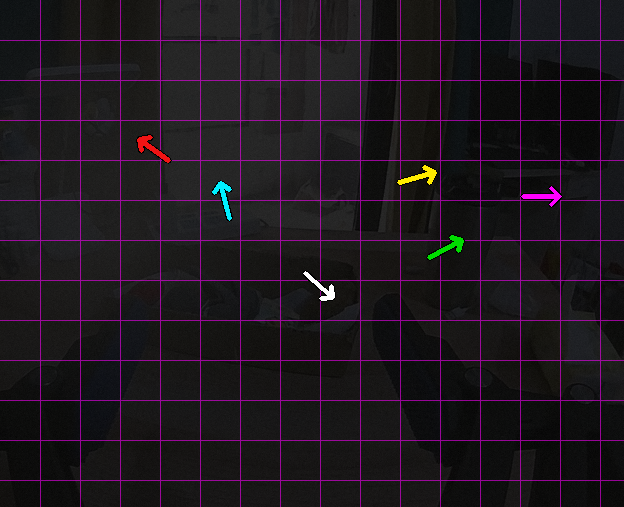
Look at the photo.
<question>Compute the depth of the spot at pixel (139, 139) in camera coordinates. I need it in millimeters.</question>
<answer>~703 mm</answer>
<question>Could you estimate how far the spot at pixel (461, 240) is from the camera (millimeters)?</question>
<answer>~447 mm</answer>
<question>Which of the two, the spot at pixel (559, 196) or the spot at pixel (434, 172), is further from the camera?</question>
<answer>The spot at pixel (559, 196)</answer>
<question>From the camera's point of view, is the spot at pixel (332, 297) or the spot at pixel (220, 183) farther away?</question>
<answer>The spot at pixel (220, 183)</answer>
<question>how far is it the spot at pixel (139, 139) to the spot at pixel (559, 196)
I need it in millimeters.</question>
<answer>~1632 mm</answer>
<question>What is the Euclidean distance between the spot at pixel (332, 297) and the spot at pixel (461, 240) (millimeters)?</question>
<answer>~175 mm</answer>
